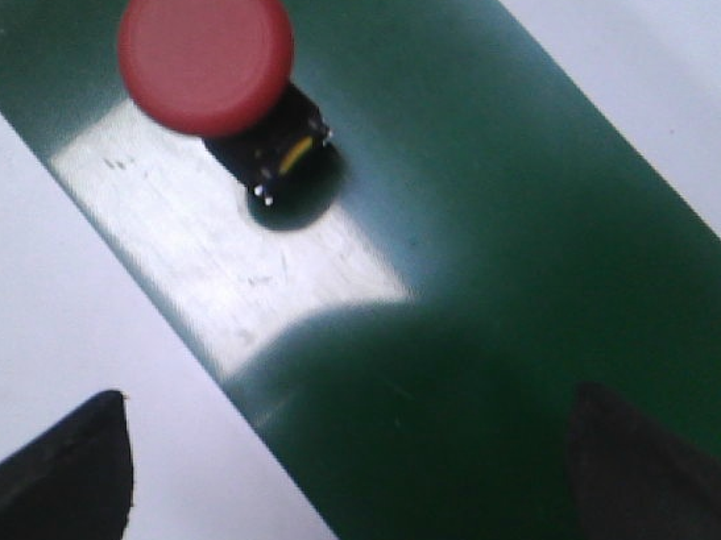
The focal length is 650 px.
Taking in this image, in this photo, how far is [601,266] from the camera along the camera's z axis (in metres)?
0.204

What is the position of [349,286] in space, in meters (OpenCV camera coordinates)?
(-0.003, 0.005, 0.206)

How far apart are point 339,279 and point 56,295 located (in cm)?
14.4

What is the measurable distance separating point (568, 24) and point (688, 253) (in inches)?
5.19

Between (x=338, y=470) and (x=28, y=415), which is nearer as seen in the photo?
(x=338, y=470)

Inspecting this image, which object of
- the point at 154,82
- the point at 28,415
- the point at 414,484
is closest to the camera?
the point at 154,82

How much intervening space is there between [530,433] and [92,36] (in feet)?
0.635

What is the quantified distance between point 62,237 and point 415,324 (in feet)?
0.553

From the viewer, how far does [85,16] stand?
0.721 ft

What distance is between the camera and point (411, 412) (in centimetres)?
20.2

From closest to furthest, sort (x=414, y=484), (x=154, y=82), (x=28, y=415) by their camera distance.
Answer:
(x=154, y=82) < (x=414, y=484) < (x=28, y=415)

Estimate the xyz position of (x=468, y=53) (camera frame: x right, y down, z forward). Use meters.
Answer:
(0.035, -0.071, 0.212)

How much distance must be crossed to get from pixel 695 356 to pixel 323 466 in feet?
0.388

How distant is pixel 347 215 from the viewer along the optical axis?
207mm

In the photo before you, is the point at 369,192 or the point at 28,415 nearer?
the point at 369,192

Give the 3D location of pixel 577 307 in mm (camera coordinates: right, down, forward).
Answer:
(67, 12, 203)

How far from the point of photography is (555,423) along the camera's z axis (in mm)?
201

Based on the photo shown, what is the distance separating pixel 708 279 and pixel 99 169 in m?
0.196

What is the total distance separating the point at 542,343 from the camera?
20.3cm

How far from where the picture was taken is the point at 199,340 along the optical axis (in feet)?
0.676

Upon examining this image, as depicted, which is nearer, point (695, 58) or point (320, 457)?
point (320, 457)

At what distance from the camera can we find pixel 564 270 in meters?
0.204

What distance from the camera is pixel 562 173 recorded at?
206 mm
